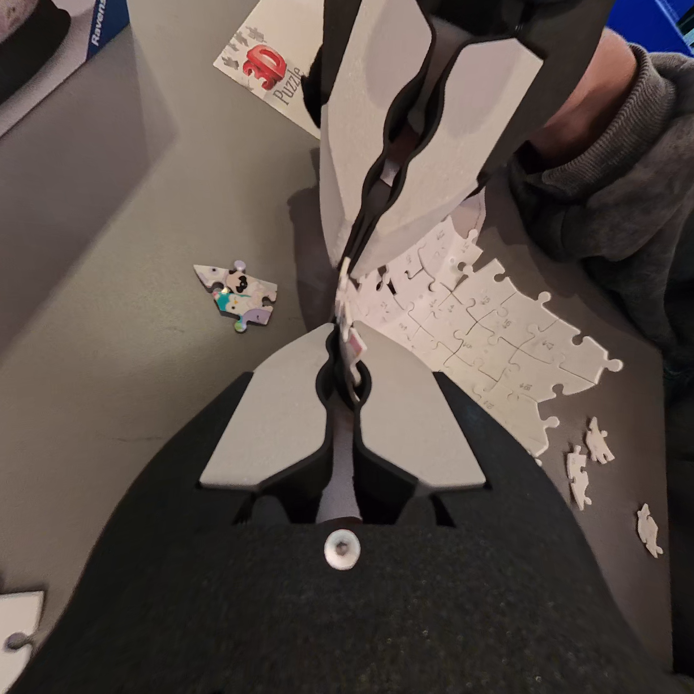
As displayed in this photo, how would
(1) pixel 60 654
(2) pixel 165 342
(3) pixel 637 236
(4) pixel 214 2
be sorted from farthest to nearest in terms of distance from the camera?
(3) pixel 637 236 → (4) pixel 214 2 → (2) pixel 165 342 → (1) pixel 60 654

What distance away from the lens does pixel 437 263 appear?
0.565 feet

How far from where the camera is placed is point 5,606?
0.316 feet

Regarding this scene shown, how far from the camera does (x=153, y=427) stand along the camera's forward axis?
12.5 centimetres

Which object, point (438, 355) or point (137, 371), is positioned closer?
point (137, 371)

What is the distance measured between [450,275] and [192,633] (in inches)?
7.08

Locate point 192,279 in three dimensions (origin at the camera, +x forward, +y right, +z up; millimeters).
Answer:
(143, -76, 33)

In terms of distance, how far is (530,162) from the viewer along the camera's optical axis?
0.762ft

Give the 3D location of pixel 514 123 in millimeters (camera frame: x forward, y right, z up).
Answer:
(100, 57, 76)

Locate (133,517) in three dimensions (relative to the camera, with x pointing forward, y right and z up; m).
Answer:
(0.057, -0.042, -0.033)

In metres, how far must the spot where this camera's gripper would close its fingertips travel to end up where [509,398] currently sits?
0.10

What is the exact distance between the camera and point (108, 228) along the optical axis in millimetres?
132

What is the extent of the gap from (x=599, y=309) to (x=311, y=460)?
0.36 m

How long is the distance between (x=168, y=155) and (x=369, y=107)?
111 millimetres

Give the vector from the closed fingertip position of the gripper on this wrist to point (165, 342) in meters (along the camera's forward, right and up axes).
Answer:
(-0.010, -0.082, -0.008)

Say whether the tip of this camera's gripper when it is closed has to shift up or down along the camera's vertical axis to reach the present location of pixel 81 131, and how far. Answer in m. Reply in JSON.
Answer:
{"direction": "up", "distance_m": 0.090}

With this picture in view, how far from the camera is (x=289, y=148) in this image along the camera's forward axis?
0.591 feet

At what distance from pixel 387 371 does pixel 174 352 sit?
100 millimetres

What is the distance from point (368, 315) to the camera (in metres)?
0.16

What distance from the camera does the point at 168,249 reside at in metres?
0.14

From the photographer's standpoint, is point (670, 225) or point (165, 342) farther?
point (670, 225)

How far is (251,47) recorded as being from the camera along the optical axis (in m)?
0.18

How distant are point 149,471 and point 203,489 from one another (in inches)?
0.56

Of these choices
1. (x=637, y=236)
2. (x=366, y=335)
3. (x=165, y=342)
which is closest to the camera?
(x=366, y=335)

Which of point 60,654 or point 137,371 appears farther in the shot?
point 137,371

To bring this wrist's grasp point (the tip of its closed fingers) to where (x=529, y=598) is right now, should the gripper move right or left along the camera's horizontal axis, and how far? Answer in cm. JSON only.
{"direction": "right", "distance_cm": 2.9}
